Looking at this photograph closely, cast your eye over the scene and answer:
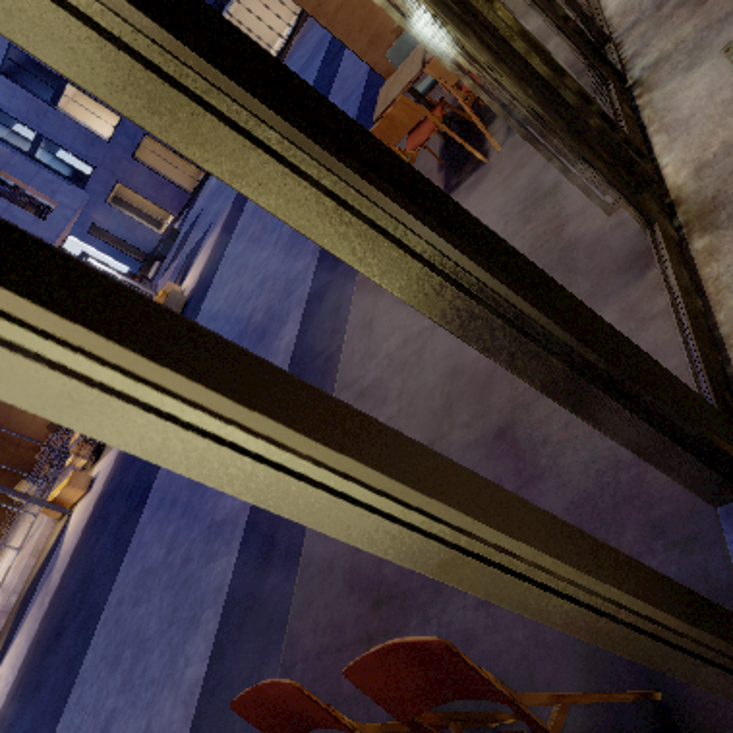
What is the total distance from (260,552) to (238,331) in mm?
5565

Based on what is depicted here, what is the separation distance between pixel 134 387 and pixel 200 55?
2.11 ft

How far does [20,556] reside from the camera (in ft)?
57.0

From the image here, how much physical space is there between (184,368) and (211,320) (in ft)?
42.2

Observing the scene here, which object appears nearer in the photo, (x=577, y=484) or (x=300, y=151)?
(x=300, y=151)

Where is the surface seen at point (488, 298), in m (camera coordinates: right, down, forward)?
(0.28, -0.16, 1.37)

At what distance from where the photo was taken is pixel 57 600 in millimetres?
11881

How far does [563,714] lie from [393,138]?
4.23m

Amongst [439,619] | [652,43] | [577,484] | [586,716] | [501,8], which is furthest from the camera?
[652,43]

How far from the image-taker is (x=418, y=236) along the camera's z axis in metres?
1.27

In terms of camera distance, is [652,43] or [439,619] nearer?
[439,619]

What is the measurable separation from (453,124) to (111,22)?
5.33 meters

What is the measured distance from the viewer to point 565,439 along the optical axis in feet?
8.95

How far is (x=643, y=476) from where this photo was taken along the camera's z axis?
230 cm

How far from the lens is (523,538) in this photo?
1.00 metres

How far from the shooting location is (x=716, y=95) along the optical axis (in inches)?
116

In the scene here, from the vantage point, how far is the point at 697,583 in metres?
1.96

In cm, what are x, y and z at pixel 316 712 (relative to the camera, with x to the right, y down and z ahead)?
(-15, 113, 212)

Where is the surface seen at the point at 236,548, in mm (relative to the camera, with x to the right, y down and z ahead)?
(-1231, 1758, 6279)

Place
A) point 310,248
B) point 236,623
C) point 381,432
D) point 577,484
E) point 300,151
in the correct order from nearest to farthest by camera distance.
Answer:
point 381,432
point 300,151
point 577,484
point 236,623
point 310,248

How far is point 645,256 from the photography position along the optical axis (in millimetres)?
2840

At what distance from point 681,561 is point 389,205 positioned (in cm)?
162

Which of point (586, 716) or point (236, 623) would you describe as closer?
point (586, 716)
